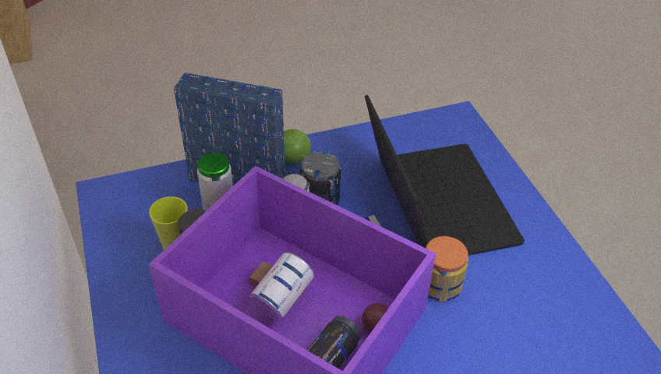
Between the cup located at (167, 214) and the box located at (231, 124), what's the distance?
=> 0.23m
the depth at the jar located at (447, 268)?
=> 1.30m
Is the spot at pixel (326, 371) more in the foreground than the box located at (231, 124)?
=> Yes
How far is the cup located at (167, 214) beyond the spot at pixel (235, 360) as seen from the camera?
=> 0.19m
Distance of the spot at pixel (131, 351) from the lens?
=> 1.29m
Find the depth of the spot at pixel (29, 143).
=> 1.38m
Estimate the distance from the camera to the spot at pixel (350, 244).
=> 1.35m
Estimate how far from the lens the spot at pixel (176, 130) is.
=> 2.87m
